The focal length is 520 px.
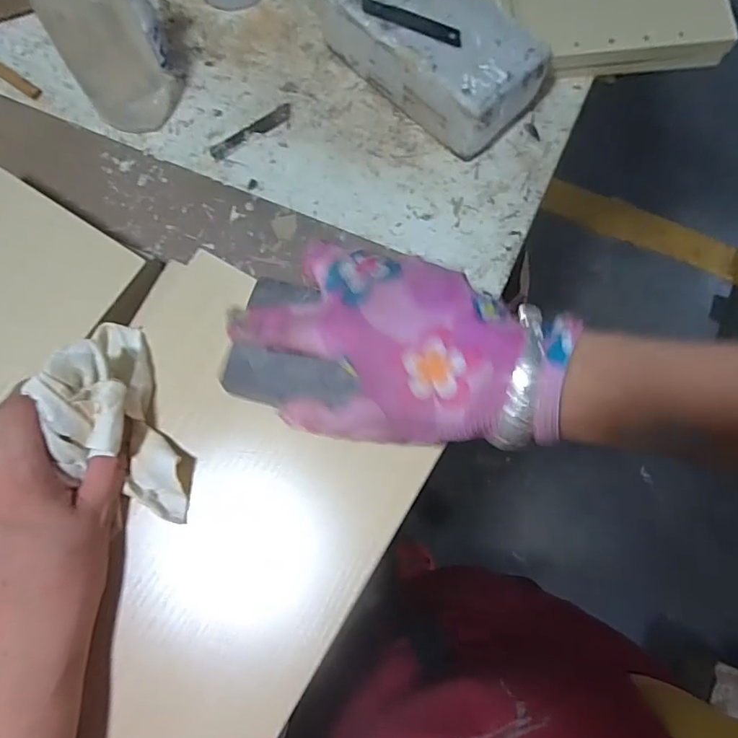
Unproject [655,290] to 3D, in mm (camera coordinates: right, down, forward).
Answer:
(756, -206, 1428)

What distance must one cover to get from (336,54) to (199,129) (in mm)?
159

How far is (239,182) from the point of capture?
0.505 m

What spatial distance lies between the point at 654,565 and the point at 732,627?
0.604ft

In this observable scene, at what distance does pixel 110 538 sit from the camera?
27.7 centimetres

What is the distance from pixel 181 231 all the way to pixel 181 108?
15.2 centimetres

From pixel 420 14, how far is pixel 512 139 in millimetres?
138

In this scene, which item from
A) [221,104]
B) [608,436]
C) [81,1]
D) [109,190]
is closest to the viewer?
[608,436]

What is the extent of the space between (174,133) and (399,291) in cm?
39.7

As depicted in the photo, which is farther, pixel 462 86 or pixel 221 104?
pixel 221 104

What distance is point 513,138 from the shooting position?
522 millimetres

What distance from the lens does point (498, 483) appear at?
1247 millimetres

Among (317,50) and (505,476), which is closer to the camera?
(317,50)

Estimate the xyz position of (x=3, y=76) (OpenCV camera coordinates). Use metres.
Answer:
(-0.381, -0.303, 0.541)

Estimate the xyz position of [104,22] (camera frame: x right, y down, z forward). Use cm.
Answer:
(-21.2, -27.6, 42.1)

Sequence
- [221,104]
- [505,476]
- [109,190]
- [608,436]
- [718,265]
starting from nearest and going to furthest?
[608,436] → [109,190] → [221,104] → [505,476] → [718,265]

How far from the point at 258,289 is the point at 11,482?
6.25 inches

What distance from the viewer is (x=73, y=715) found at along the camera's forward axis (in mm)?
239

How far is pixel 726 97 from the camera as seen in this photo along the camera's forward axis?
1662 mm

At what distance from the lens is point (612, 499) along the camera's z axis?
1.341m

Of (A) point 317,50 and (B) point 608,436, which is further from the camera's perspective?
(A) point 317,50

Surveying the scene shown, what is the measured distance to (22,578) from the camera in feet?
0.776

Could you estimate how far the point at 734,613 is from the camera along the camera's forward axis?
1117mm
